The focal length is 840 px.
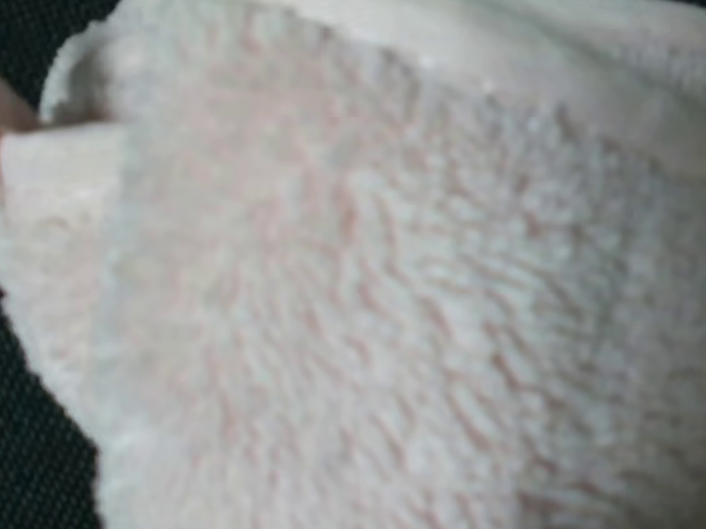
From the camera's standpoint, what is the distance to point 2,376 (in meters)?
0.14

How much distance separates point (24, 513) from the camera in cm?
14.5

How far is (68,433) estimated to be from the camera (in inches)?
5.55

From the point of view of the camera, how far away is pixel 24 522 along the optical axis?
145 mm

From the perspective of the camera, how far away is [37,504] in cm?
14.4

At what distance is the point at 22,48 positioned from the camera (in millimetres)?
127
